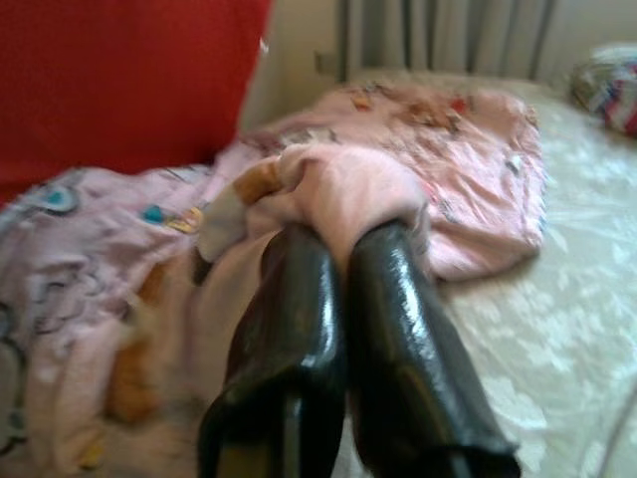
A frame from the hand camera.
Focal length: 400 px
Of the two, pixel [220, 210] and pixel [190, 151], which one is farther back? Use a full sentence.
Between pixel [220, 210] and pixel [190, 151], the greater distance from the camera belongs to pixel [190, 151].
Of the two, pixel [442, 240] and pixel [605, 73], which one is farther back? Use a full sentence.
Between pixel [442, 240] and pixel [605, 73], the greater distance from the camera belongs to pixel [605, 73].
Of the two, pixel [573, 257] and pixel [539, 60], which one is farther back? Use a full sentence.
Between pixel [573, 257] and pixel [539, 60], the greater distance from the camera belongs to pixel [539, 60].
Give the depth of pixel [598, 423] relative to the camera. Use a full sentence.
Relative to the camera, pixel [598, 423] sits at a depth of 43.4 cm.
